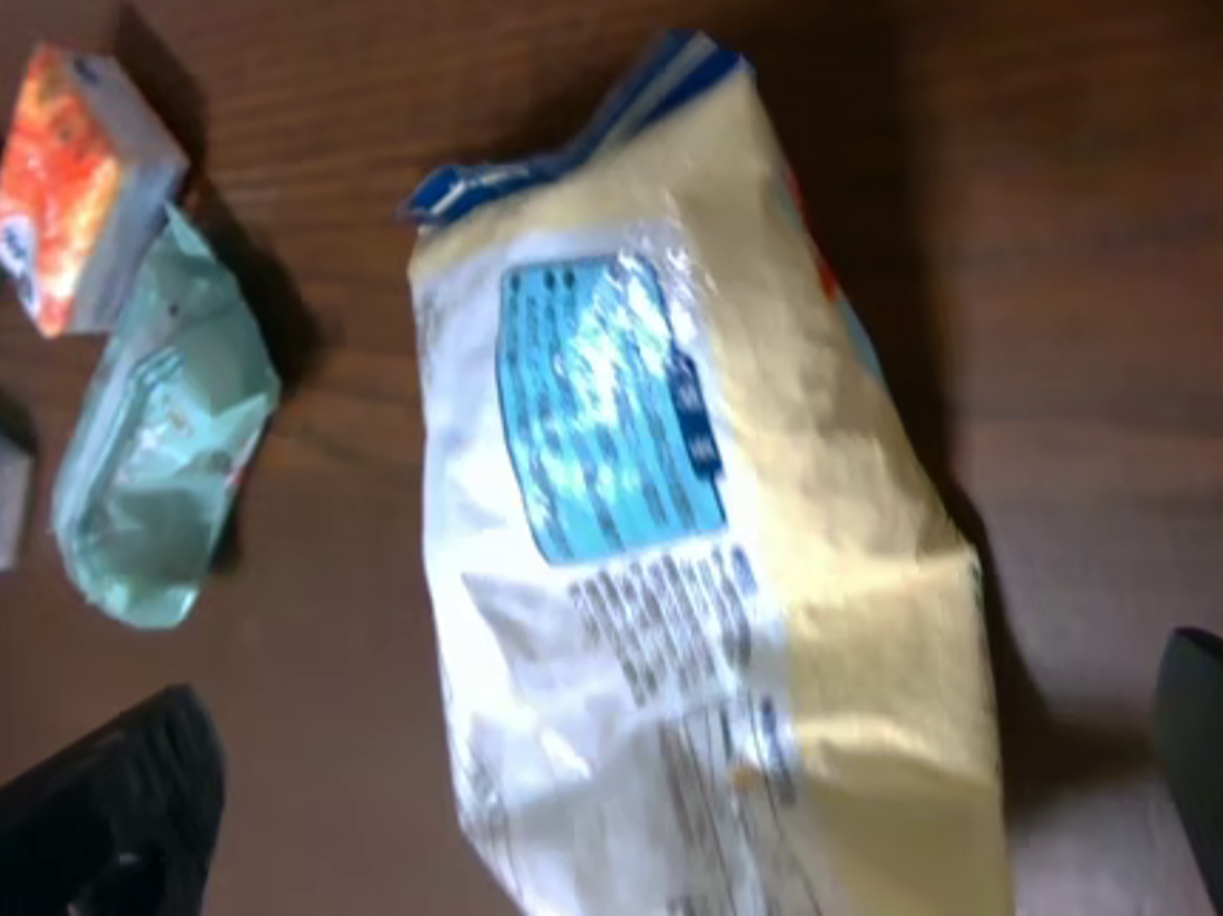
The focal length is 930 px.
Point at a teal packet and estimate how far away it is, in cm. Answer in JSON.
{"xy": [183, 399], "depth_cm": 24.7}
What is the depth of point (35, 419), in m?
0.347
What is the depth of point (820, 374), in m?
0.150
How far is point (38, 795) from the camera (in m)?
0.071
